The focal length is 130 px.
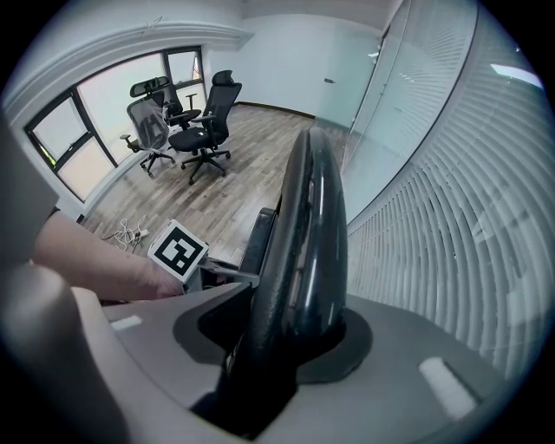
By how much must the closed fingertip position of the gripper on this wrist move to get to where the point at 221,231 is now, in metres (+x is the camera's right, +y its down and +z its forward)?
(-0.478, 0.050, 0.995)

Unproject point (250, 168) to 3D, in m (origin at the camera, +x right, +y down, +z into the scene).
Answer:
(-0.338, -0.660, 1.595)

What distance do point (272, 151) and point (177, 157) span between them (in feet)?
5.111

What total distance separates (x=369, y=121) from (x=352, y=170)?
595mm

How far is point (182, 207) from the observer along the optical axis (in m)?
1.212

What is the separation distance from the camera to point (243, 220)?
3.872 feet

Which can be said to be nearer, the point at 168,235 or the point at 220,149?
the point at 168,235

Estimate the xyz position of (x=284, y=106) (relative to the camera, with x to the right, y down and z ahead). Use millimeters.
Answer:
(235, -3256, 3047)

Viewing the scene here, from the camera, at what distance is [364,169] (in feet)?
2.773

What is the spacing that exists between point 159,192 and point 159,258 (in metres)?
1.800

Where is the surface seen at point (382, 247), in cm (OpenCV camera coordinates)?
(40.4, 10.4, 41.4)

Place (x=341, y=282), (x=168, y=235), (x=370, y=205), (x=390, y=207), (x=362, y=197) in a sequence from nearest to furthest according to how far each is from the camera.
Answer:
(x=341, y=282) → (x=168, y=235) → (x=390, y=207) → (x=370, y=205) → (x=362, y=197)

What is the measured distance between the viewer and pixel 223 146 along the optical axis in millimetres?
1879

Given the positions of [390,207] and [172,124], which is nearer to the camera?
[390,207]

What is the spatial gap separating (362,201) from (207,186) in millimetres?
1507

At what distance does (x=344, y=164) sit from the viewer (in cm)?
175.7

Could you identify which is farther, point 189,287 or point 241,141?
point 241,141

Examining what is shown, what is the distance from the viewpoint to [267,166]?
1643mm

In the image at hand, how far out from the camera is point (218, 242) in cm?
104.8

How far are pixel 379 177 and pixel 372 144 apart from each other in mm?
498

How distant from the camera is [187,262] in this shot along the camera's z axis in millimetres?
161

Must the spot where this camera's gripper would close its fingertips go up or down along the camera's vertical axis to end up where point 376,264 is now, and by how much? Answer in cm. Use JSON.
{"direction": "down", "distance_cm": 11.4}

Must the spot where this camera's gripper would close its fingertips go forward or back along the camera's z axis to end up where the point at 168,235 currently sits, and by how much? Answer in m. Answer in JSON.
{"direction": "forward", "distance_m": 0.050}

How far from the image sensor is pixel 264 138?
2.098 m

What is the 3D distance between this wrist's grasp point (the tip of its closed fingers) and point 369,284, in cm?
50.2

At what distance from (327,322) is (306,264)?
0.105ft

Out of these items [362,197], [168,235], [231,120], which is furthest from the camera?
[231,120]
